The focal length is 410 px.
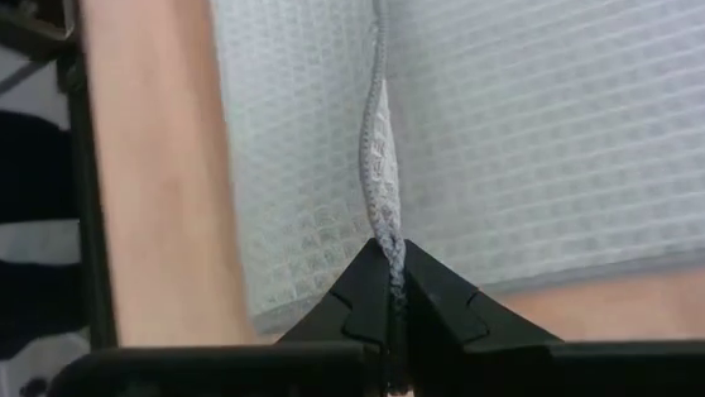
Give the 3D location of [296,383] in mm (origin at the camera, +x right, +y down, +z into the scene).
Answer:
(-5, 16, 35)

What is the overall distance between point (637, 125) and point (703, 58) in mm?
30

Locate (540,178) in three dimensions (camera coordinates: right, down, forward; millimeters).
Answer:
(68, -7, 146)

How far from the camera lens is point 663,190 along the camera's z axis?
132 millimetres

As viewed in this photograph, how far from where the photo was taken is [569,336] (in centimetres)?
13.6

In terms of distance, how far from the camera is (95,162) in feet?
0.769

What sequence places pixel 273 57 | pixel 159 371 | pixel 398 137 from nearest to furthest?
pixel 159 371 → pixel 398 137 → pixel 273 57

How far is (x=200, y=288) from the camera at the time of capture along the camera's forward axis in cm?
19.4

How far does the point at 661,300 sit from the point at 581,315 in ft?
0.078

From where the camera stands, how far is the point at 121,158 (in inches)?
8.91

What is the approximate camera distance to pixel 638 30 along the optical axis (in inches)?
5.55

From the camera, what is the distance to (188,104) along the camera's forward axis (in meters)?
0.214

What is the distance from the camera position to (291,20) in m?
0.194

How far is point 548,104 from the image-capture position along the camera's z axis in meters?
0.149

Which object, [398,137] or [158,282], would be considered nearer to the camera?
[398,137]

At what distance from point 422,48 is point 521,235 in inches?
3.37

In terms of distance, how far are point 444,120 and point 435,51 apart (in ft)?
0.101

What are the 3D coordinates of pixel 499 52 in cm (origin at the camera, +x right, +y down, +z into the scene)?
(5.8, -5.7, 15.8)

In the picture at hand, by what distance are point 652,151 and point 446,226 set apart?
2.89 inches

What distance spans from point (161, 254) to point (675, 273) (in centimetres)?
21.2

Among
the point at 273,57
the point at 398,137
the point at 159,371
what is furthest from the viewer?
the point at 273,57

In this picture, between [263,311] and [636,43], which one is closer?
[636,43]
